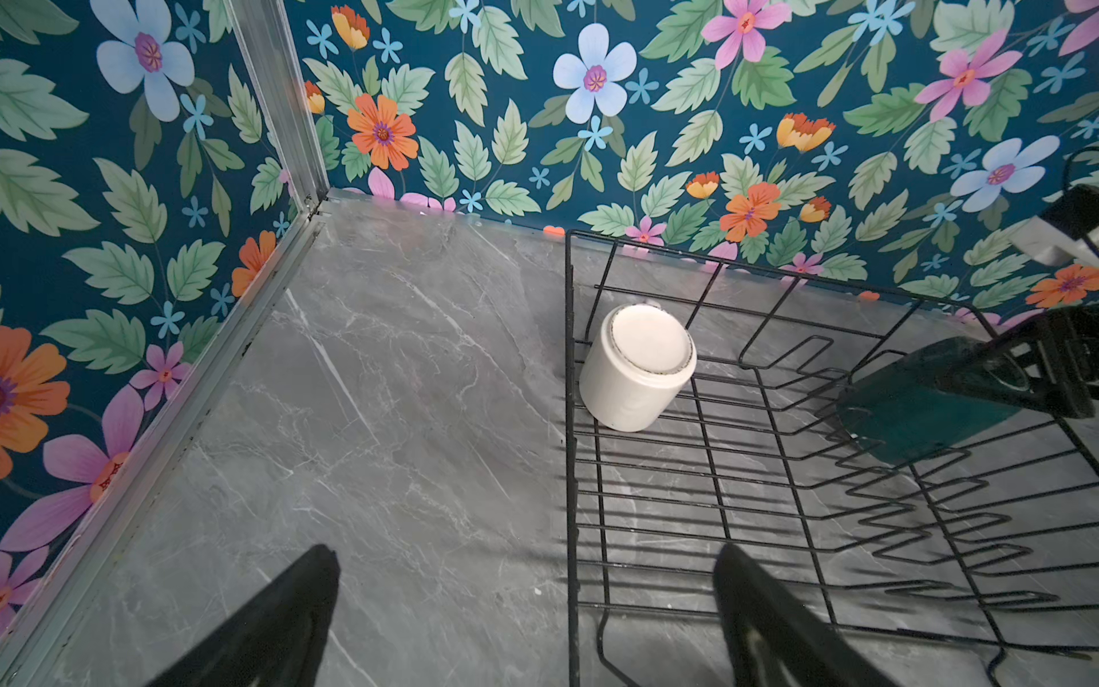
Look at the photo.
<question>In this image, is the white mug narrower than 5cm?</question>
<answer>No.</answer>
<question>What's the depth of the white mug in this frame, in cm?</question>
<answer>The camera is 30.4cm from the white mug.</answer>
